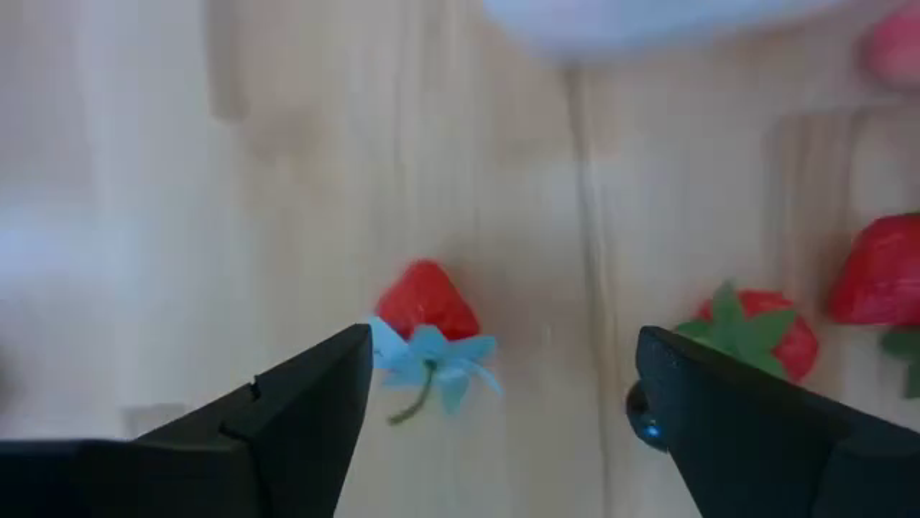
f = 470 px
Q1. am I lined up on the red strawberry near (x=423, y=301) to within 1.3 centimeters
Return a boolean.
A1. False

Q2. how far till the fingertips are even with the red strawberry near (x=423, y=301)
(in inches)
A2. 1.4 inches

